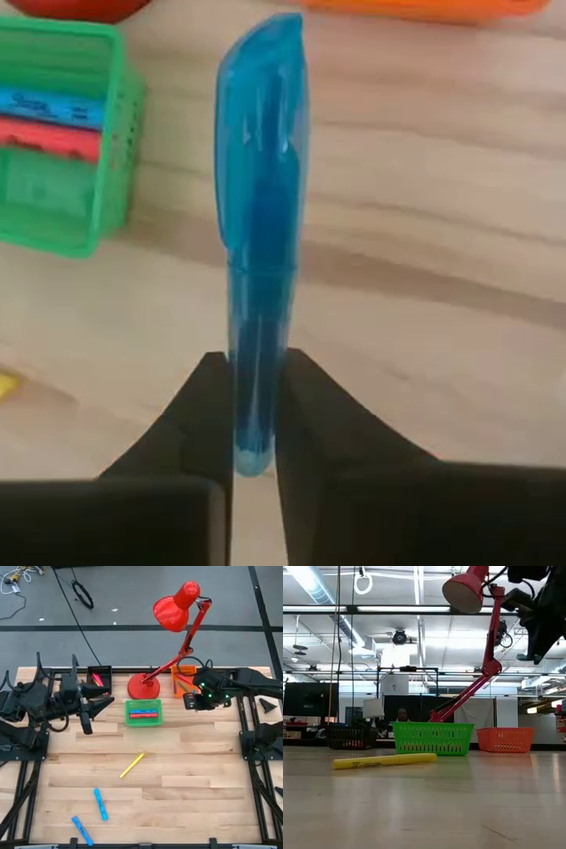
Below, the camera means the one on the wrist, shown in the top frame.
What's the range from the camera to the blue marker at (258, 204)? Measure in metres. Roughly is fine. 0.09 metres
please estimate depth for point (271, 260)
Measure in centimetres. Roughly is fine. 9 centimetres
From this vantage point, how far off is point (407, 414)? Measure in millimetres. 288 millimetres
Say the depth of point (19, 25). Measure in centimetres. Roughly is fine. 24 centimetres
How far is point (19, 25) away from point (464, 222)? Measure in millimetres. 244 millimetres
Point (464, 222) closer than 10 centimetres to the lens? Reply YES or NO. NO
